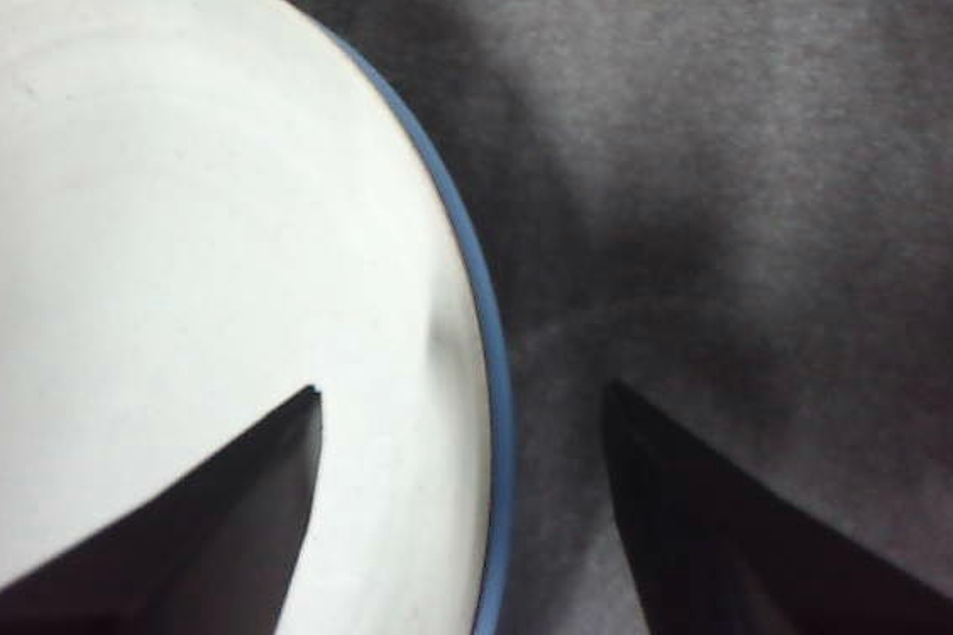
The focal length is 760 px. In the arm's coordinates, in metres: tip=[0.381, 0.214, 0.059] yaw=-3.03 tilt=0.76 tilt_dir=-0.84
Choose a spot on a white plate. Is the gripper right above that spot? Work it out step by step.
White plate: at (180, 220)
Spot straight below the gripper: (469, 409)
Error right in the picture ≈ -0.078 m
Error up in the picture ≈ 0.041 m
Picture right, in the arm's axes = (cos(yaw), sin(yaw)) = (cos(-3.03), sin(-3.03)) = (-0.994, -0.111)
Picture up, in the arm's axes = (-sin(yaw), cos(yaw)) = (0.111, -0.994)
Move = error right × picture right + error up × picture up = -0.078 × (-0.994, -0.111) + 0.041 × (0.111, -0.994) = (0.082, -0.032) m
New position = tip + move = (0.381, 0.214) + (0.082, -0.032) = (0.463, 0.182) m
Length of the move = √(0.082² + (-0.032)²) = 0.088 m
Lined up (within 0.02 m)? 0.088 ≥ 0.02, so no
